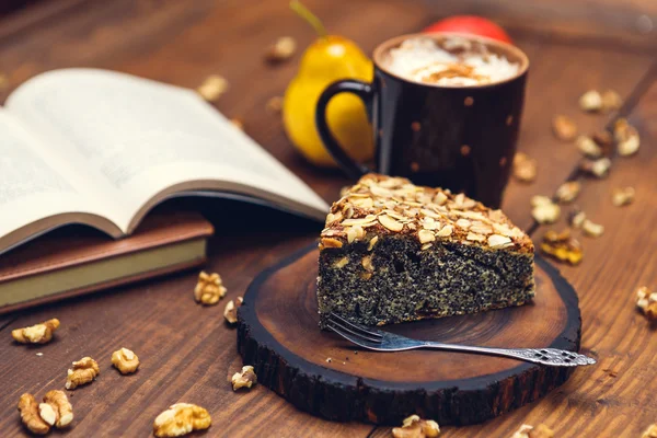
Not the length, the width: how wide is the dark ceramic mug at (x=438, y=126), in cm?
12.6 centimeters
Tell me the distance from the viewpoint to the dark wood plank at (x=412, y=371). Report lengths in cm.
68.8 centimeters
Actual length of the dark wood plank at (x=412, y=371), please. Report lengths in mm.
181 millimeters
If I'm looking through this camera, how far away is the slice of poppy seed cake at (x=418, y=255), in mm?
717 millimeters
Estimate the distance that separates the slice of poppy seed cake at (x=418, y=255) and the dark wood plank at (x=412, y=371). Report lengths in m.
0.067 meters
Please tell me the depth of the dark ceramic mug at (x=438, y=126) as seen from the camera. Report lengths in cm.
80.4 centimeters
